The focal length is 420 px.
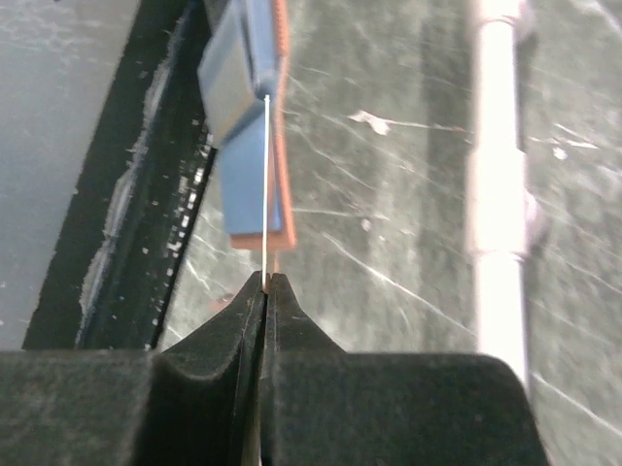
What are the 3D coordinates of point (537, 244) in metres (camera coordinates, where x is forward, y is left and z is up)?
(0.293, -0.152, -0.007)

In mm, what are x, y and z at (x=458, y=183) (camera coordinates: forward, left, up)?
(311, -106, 36)

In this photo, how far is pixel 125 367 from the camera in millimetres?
32

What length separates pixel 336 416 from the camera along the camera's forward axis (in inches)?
1.20

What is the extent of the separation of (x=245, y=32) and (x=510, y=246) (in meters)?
0.18

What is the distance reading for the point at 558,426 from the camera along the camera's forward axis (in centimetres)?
26.7

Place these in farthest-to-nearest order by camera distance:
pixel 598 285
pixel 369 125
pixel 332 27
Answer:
pixel 332 27, pixel 369 125, pixel 598 285

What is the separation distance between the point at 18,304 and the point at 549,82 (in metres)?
0.46

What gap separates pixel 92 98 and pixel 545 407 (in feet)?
1.44

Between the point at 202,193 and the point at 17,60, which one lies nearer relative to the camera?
the point at 202,193

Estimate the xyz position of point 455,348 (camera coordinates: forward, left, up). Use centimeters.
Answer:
(28.6, -9.5, -7.6)

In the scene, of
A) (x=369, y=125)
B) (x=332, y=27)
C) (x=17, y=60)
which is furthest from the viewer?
(x=17, y=60)

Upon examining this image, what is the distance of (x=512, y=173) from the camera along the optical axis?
0.25m

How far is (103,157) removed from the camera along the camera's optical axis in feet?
1.20

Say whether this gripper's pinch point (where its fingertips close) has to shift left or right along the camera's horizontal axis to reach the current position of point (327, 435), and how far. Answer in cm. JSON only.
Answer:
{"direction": "right", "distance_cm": 1.6}

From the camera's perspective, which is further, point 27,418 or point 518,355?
point 518,355

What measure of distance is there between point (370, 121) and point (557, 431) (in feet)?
0.80

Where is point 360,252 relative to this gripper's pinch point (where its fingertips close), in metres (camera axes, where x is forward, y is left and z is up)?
(0.163, -0.050, 0.003)

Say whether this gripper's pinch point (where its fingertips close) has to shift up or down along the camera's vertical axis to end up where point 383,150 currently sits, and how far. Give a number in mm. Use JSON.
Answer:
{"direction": "up", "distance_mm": 81}

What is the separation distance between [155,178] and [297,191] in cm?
12.7

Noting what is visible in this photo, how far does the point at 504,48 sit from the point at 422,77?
0.246 ft

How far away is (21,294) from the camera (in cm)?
34.9

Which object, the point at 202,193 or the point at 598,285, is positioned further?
the point at 202,193

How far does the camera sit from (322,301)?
1.012ft

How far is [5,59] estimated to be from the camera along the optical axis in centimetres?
41.8

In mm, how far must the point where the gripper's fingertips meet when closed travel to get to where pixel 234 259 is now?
184

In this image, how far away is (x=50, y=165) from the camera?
0.38 metres
